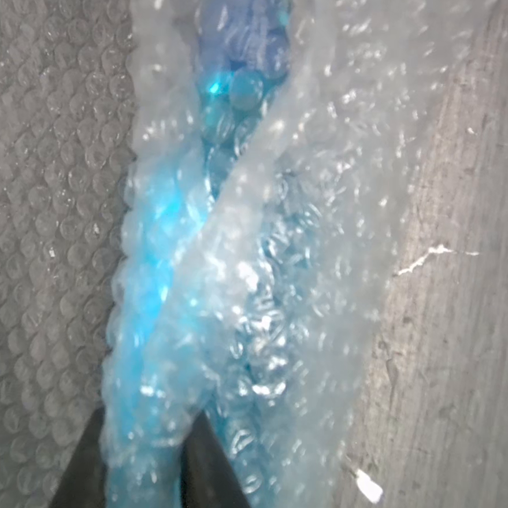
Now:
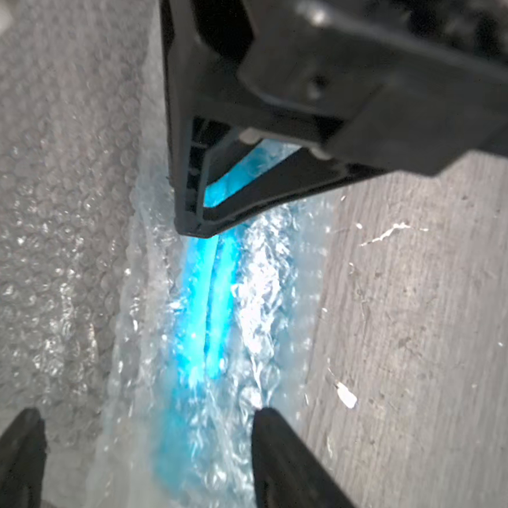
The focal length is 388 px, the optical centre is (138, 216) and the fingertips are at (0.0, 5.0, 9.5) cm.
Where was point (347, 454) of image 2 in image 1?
out of view
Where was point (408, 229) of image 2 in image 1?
[449, 254]
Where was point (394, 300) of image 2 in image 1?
[431, 354]
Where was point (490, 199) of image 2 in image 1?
out of view
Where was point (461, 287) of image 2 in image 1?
out of view
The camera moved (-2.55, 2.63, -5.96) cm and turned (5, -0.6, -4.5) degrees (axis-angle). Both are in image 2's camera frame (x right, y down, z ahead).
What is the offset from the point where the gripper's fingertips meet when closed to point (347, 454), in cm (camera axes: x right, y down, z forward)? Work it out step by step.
Same point in image 1: out of view, so can't triangulate
Depth ~ 18.5 cm
Right of the camera ~ 10.0 cm
Down from the camera ~ 10.6 cm
From the fingertips = (right, down, depth) - fingertips = (10.0, 10.6, 18.5) - (0.0, 5.0, 9.5) = (10.0, 5.6, 9.0) cm
Would closing now pinch that exact spot? no
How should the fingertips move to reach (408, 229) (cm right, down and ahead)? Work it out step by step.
Same point in image 1: (449, 254)
Lens distortion: small
With the camera's turn undone = (449, 254) rotated by (-5, 0.6, 4.5) degrees = (455, 314)
Shift in y = 314 - 229 = 85 px
Pixels from centre = 314 - 216 = 98 px
Depth = (focal length * move down - pixels from centre * move ahead) / shift = (388 * 2.63 - 98 * (-5.96)) / 85 = (1020.44 - (-584.08)) / 85 = 1604.52 / 85 = 18.9 cm
Right of the camera = (x - centre x) * depth / focal length = (408 - 138) * 18.9 / 388 = 13.2 cm
Down from the camera = (y - centre y) * depth / focal length = (229 - 216) * 18.9 / 388 = 0.6 cm
From the fingertips = (right, down, depth) - fingertips = (13.2, 0.6, 18.9) - (0.0, 5.0, 9.5) = (13.2, -4.4, 9.4) cm
Would closing now pinch that exact spot? no
